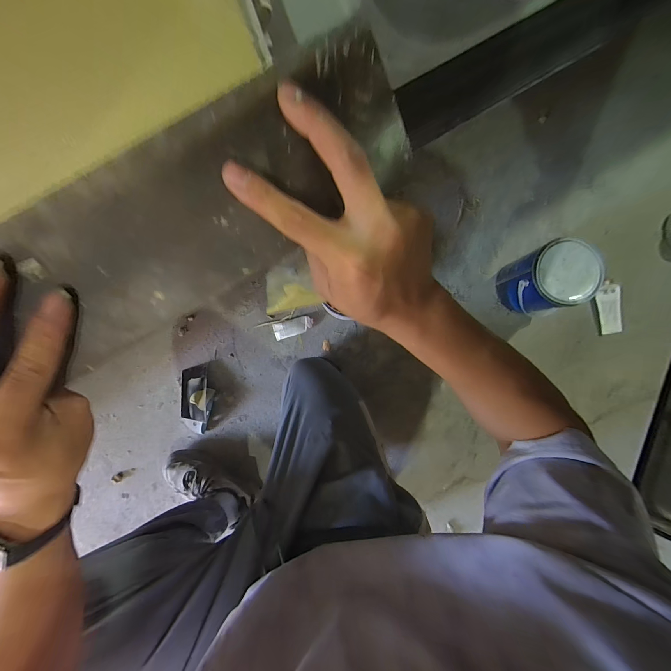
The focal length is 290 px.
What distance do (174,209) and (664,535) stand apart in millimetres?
587

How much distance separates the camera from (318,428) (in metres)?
0.535

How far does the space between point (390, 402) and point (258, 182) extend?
69.0 centimetres

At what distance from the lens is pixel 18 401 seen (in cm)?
15.9

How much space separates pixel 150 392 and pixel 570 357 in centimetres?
108.2

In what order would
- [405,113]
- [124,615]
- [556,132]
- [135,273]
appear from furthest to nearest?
[556,132], [405,113], [124,615], [135,273]

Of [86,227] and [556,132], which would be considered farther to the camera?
[556,132]

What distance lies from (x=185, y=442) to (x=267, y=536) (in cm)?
41.6

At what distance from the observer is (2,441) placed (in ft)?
0.512

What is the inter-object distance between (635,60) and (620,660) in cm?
121.6

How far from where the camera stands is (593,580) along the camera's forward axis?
17.8 cm

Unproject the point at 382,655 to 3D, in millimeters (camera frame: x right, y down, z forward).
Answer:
(34, 229, 207)

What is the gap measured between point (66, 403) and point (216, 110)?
212 mm

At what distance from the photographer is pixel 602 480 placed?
24.2 centimetres

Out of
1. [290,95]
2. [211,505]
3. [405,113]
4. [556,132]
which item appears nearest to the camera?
[290,95]

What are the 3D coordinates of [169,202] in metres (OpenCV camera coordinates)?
(-0.096, -0.077, 0.167)

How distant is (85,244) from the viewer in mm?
163

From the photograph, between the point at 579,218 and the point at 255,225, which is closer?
the point at 255,225

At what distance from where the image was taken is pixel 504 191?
0.772m

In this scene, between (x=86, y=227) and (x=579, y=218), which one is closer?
(x=86, y=227)

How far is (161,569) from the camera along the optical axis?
414 millimetres

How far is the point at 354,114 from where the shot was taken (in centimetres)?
17.2

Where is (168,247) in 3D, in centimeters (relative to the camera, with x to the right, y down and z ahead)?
(-10.1, -5.3, 17.5)
